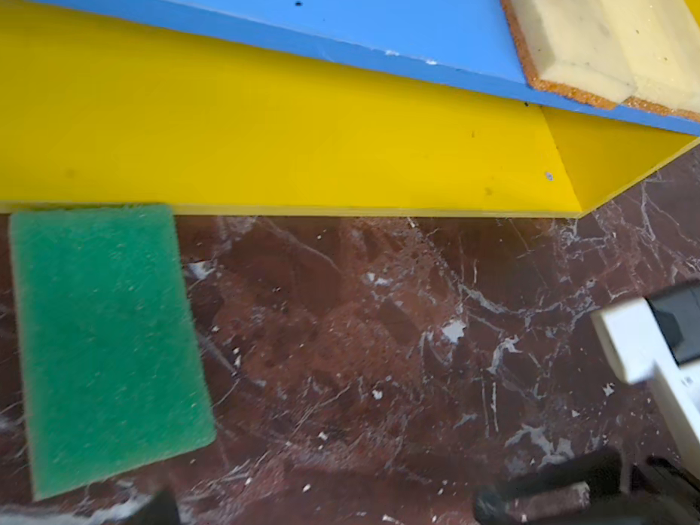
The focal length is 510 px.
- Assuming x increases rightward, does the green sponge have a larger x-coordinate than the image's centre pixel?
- No
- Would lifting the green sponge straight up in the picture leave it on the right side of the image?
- No
